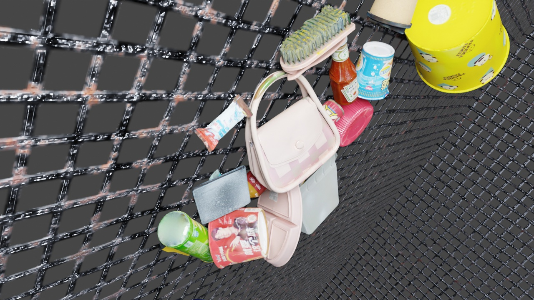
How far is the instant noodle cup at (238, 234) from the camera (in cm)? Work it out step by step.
Opposite edges: (241, 208), (241, 262)
Real size across the line of sight ≈ 12.2 cm
Size in pixels = 262 - 208 = 54 px
Focal length ≈ 380 px
Depth = focal length × real size / size in pixels = 380 × 12.2 / 54 = 85.9 cm
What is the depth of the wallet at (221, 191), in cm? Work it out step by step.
Opposite edges: (196, 207), (247, 183)
Real size across the line of sight ≈ 11.6 cm
Size in pixels = √((247 - 196)² + (207 - 183)²) = 56 px
Depth = focal length × real size / size in pixels = 380 × 11.6 / 56 = 78.7 cm
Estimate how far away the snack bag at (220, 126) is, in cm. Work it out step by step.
Opposite edges: (202, 141), (246, 104)
Real size across the line of sight ≈ 9.9 cm
Size in pixels = √((246 - 202)² + (141 - 104)²) = 57 px
Depth = focal length × real size / size in pixels = 380 × 9.9 / 57 = 66.0 cm
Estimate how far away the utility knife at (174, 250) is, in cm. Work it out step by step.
Opposite edges: (159, 244), (189, 256)
Real size across the line of sight ≈ 7.3 cm
Size in pixels = √((189 - 159)² + (256 - 244)²) = 32 px
Depth = focal length × real size / size in pixels = 380 × 7.3 / 32 = 86.7 cm
